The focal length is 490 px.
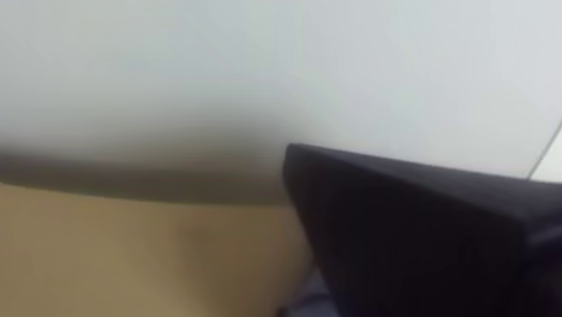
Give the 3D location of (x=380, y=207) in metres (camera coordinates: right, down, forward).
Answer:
(0.017, 0.009, 0.082)

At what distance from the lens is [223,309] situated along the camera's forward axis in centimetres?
45.1

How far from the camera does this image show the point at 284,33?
20.76 inches

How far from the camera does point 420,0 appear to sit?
0.530m

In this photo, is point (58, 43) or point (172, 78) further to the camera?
point (172, 78)

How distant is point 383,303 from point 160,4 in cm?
45.9

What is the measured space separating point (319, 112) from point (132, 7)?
0.271 metres

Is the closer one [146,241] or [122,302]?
[122,302]

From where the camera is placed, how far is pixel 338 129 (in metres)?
0.648

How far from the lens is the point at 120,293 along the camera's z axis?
1.421ft

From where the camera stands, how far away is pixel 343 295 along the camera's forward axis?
9.5cm

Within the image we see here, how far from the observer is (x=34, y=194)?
0.481 m

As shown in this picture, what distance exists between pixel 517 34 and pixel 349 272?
615 millimetres

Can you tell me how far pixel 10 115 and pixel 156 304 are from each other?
318 mm

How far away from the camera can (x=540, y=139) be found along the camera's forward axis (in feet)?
2.476

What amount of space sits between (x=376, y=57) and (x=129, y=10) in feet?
0.971

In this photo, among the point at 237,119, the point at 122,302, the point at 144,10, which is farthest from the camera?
the point at 237,119

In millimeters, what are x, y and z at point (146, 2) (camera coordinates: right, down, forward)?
(-138, -162, 471)

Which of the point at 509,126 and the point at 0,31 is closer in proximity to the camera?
the point at 0,31

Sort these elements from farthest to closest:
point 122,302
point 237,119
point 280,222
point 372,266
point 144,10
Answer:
point 237,119
point 280,222
point 144,10
point 122,302
point 372,266

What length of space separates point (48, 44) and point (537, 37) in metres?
0.639

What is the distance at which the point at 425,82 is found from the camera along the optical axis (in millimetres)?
617

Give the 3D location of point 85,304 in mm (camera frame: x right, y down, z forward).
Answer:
(-169, 144, 414)
